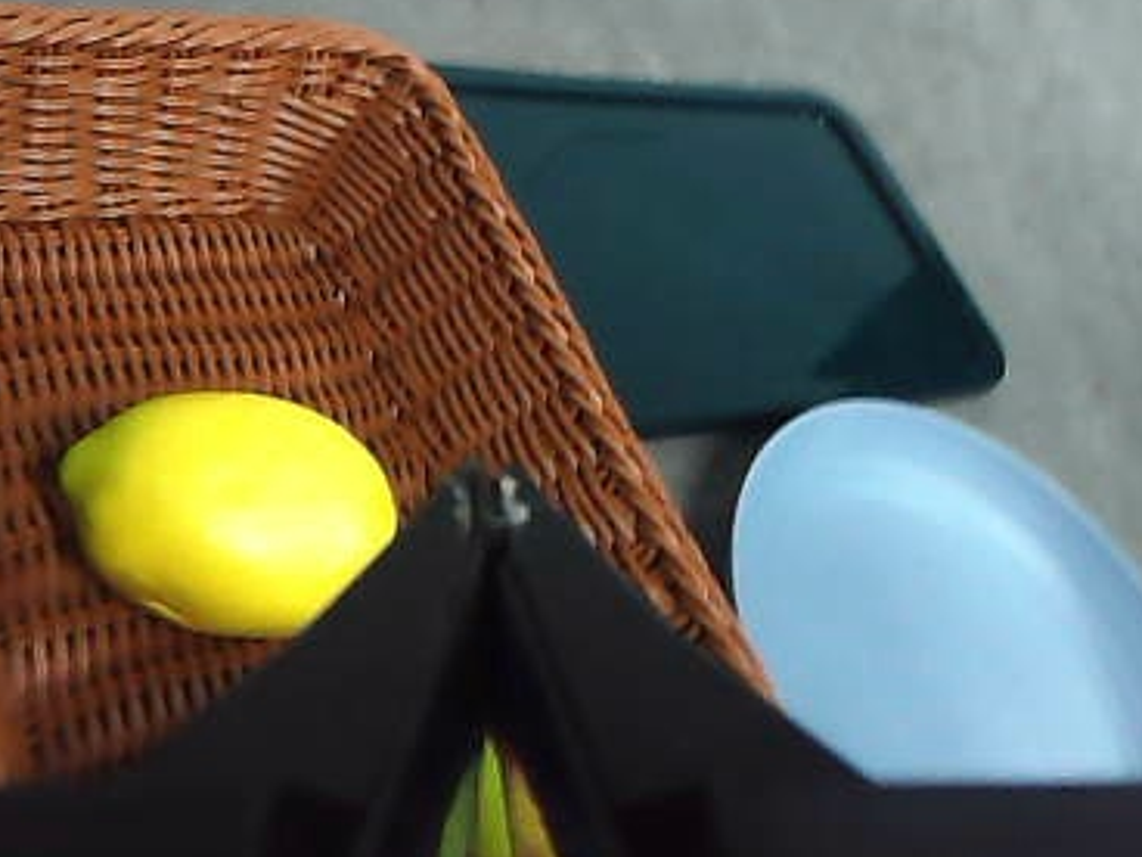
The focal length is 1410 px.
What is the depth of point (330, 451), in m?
0.334
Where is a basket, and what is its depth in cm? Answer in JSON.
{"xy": [63, 218], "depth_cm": 41.0}
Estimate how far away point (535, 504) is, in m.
0.119
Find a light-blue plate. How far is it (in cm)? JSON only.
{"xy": [944, 616], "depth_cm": 49.5}
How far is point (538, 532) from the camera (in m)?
0.115
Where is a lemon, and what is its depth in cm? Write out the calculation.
Pixel: (234, 507)
Edge pixels: (130, 594), (312, 411)
Apparent span = sqrt((312 - 130)^2 + (594 - 411)^2) = 258 px
Real span ≈ 5.8 cm
Distance from the camera = focal length * real span / apparent span = 1410 * 5.8 / 258 = 31.7 cm
